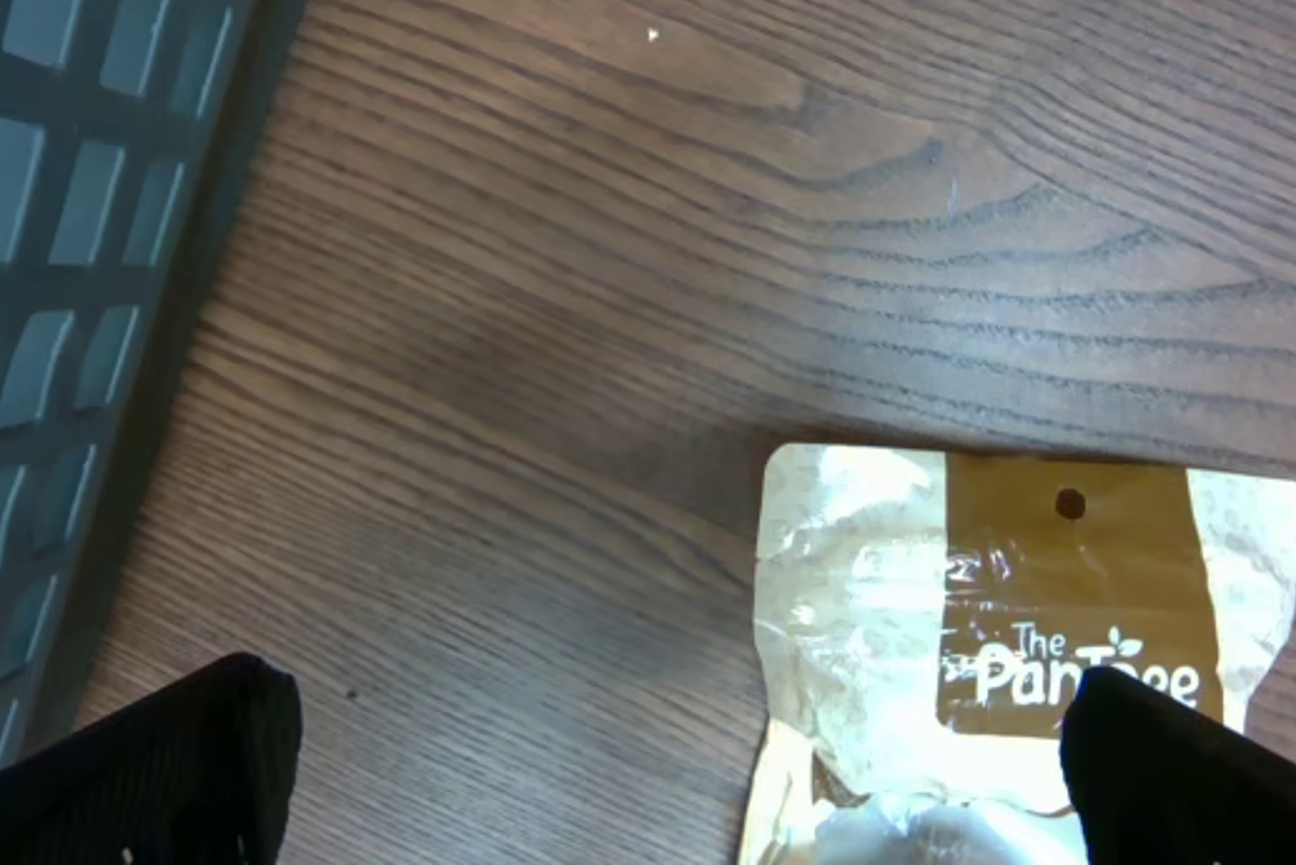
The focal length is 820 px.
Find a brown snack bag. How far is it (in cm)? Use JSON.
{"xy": [971, 575], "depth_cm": 18.8}
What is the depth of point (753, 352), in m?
0.231
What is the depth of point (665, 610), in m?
0.242
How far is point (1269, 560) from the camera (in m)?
0.216
